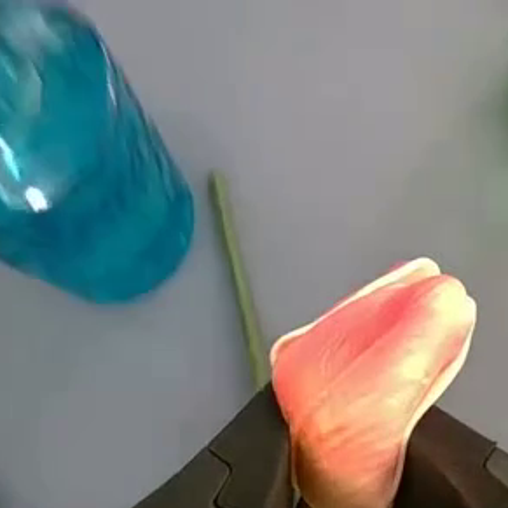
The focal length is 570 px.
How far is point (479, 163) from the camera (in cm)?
20.7
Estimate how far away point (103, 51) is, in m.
0.14
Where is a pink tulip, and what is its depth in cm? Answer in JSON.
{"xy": [370, 411], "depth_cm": 8.6}
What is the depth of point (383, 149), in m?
0.21
